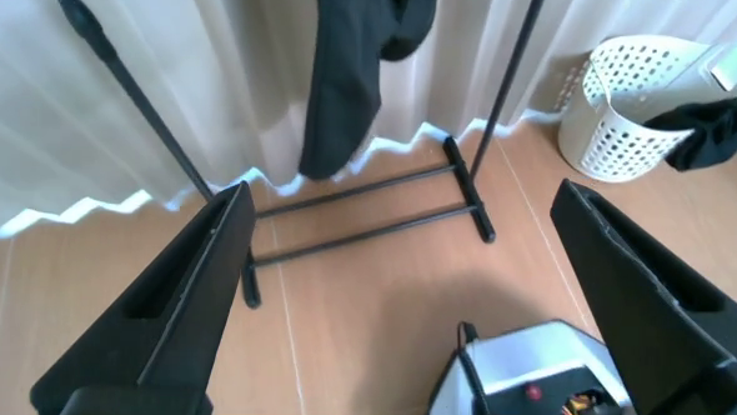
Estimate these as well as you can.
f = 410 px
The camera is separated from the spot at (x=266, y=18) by 90.9 cm.
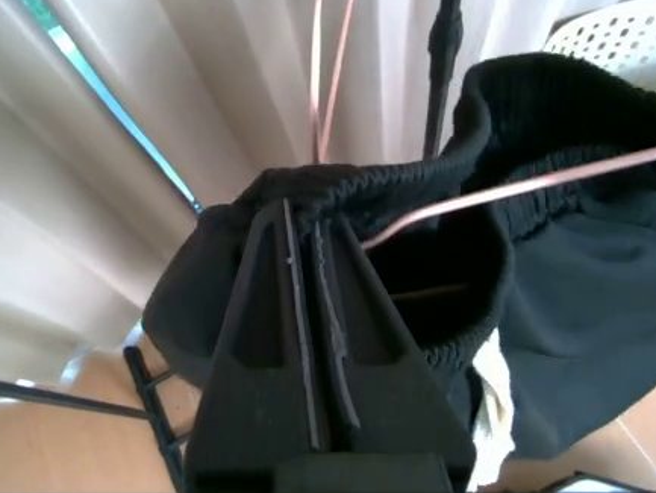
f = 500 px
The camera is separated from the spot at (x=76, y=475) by 119.8 cm.
